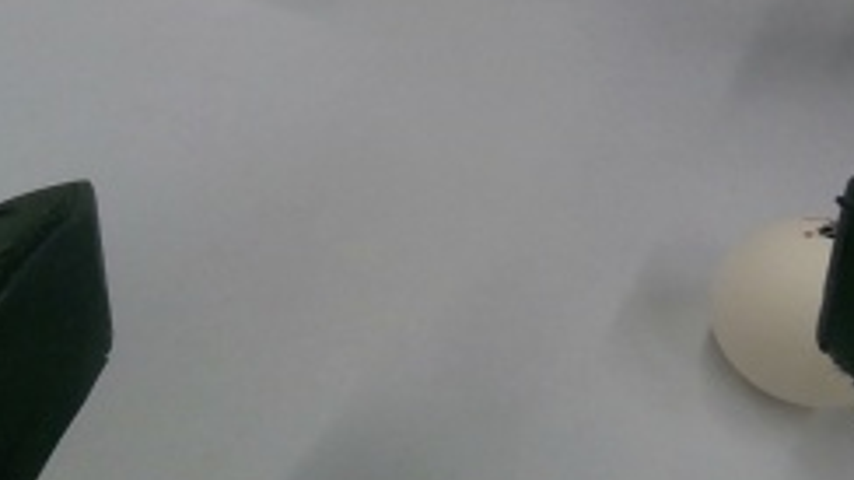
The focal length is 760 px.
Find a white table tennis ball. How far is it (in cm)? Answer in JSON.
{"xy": [775, 271], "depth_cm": 15.5}
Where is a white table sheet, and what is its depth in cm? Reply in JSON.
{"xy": [432, 131], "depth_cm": 23.4}
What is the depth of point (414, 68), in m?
0.261
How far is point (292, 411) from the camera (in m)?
0.157
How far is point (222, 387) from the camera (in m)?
0.160
